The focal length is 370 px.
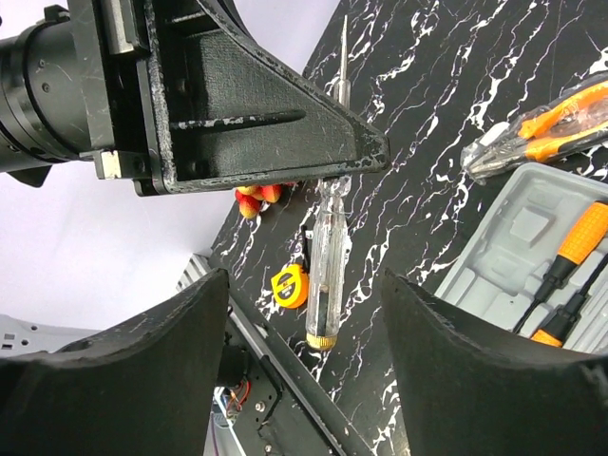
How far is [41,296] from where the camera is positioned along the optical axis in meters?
0.683

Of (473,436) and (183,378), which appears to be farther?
(183,378)

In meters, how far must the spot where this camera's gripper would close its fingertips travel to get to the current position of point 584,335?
0.270

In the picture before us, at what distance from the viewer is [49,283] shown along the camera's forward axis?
681mm

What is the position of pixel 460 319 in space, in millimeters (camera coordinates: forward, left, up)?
(92, -38, -22)

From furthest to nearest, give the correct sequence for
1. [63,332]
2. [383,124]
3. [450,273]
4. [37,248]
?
[37,248] → [383,124] → [63,332] → [450,273]

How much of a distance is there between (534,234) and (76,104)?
362mm

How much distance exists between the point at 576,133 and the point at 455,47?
217mm

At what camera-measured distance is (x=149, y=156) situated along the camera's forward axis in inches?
5.36

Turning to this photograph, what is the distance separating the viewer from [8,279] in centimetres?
63.9

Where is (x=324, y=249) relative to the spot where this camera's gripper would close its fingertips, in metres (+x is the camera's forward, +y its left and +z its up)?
(0.001, -0.008, 0.012)

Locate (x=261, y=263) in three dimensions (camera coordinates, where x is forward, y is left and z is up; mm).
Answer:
(641, 79, -54)

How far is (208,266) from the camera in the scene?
2.550ft

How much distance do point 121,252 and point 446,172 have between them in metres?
0.616

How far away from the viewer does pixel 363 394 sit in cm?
43.5

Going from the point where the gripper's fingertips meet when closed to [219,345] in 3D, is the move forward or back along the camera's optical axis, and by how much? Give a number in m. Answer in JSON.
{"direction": "back", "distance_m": 0.021}

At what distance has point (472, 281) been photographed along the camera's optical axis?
370 mm

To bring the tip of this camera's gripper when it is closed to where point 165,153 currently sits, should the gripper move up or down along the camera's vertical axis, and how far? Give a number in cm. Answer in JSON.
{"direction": "up", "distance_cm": 4.8}

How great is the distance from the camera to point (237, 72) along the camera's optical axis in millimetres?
137

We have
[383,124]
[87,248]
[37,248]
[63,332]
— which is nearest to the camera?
[63,332]

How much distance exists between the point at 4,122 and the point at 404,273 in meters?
0.390

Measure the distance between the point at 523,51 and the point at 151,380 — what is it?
498 mm

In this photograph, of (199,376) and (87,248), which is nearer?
(199,376)

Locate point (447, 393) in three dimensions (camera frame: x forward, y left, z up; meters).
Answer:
(0.074, -0.028, -0.032)

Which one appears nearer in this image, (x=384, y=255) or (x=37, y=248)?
(x=384, y=255)

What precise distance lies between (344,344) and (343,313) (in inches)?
1.57

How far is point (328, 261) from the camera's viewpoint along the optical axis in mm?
150
